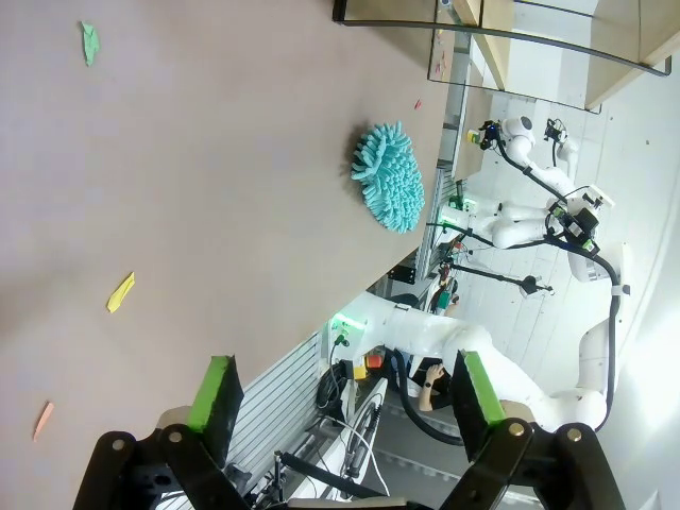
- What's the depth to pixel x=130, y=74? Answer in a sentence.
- Pixel x=130, y=74 sits about 195 mm away.
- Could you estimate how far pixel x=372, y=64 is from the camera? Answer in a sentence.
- The depth is 482 mm.
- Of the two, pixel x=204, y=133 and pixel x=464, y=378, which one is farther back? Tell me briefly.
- Probably pixel x=204, y=133.
